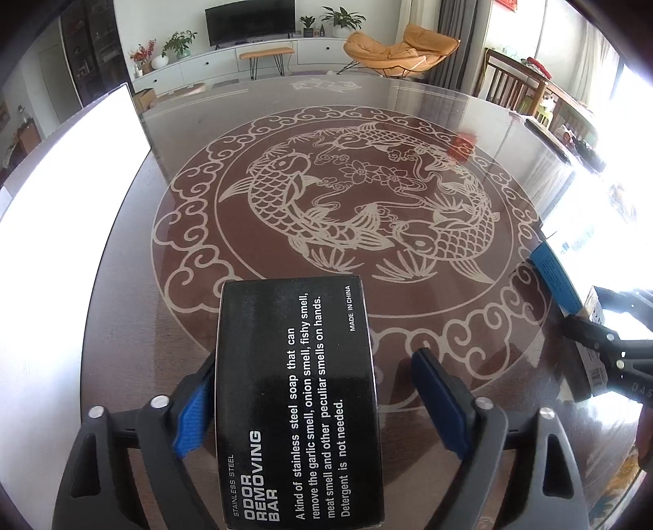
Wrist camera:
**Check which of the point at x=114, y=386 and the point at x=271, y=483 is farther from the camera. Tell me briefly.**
Looks like the point at x=114, y=386.

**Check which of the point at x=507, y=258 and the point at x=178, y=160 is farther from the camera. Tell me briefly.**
Looks like the point at x=178, y=160.

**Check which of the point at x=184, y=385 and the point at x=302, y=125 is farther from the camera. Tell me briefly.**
Looks like the point at x=302, y=125.

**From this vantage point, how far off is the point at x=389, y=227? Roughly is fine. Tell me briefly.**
Close to 16 cm.

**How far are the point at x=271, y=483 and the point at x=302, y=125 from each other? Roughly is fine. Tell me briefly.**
Estimated: 30 cm.

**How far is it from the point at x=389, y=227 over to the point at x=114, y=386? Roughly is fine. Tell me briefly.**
Roughly 21 cm.

